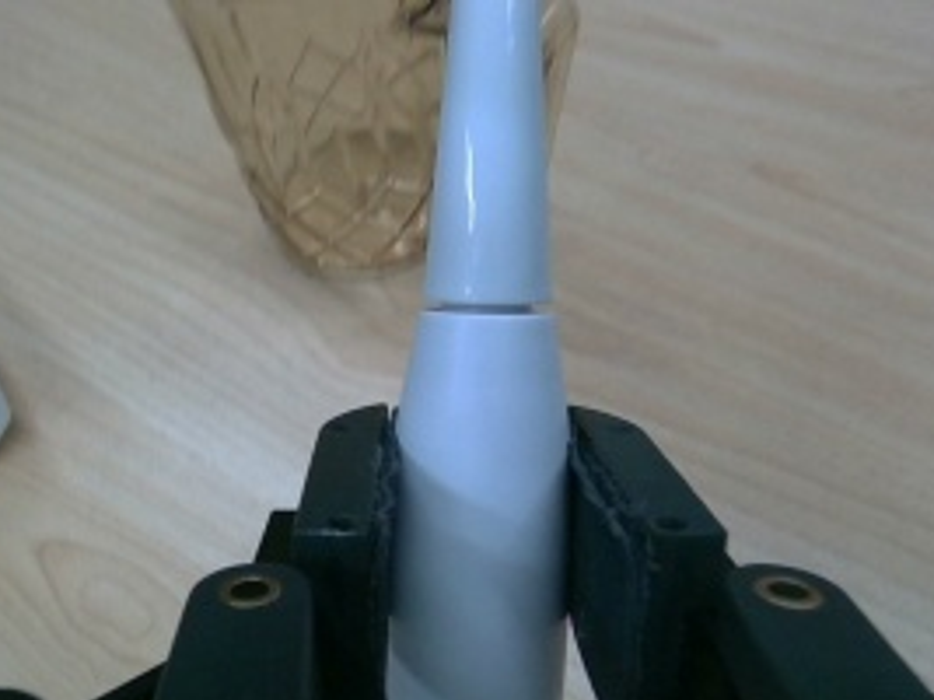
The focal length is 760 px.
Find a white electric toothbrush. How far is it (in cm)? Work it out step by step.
Position in the image: (480, 411)
Edge pixels: (397, 417), (564, 423)
Apparent span = √((564 − 397)² + (423 − 417)²) = 167 px
Real span ≈ 2.0 cm
Depth = focal length × real span / apparent span = 760 × 2.0 / 167 = 9.1 cm
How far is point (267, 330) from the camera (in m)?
0.244
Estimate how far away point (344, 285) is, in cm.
24.9
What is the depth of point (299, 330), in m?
0.242
